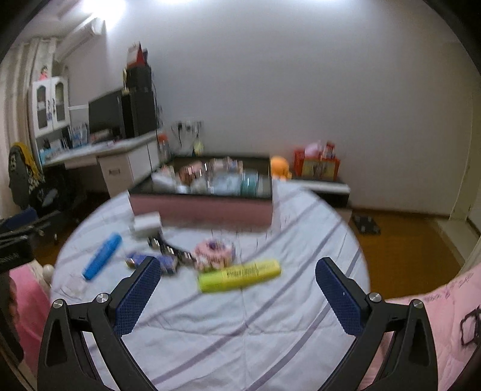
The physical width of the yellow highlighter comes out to 31 mm.
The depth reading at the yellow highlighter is 210 mm.
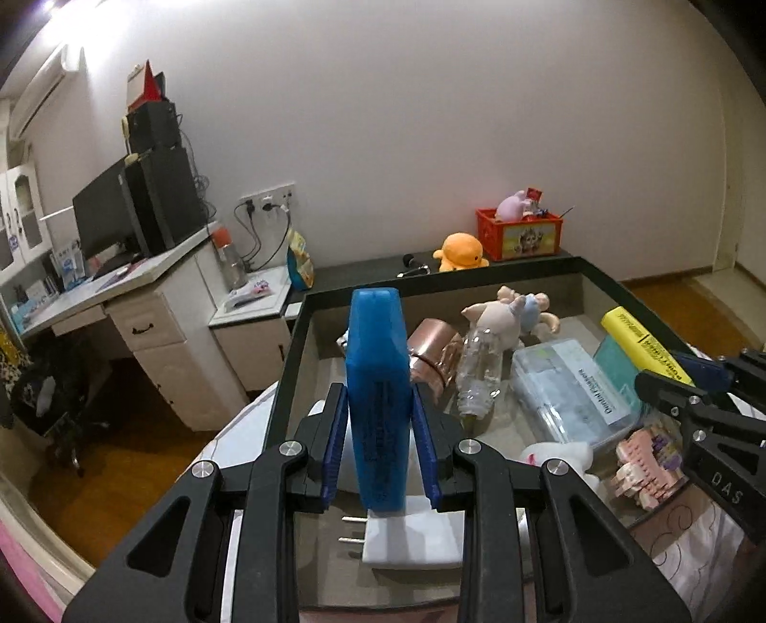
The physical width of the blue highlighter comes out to 24 mm.
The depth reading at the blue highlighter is 102 mm.
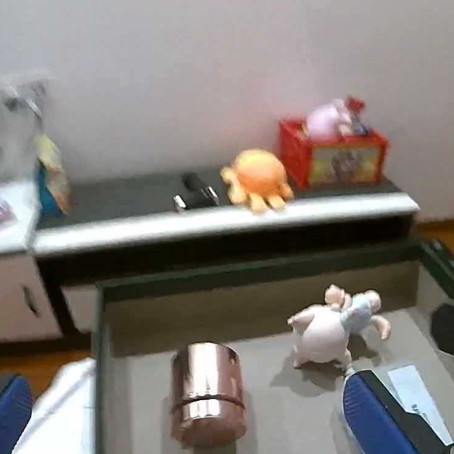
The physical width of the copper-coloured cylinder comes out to 43 mm.
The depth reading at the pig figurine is 235 mm.
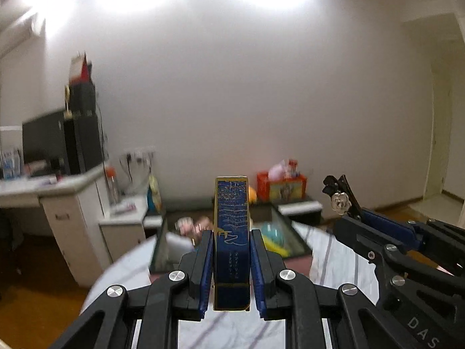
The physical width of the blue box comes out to 18 mm.
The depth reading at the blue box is 113 mm.
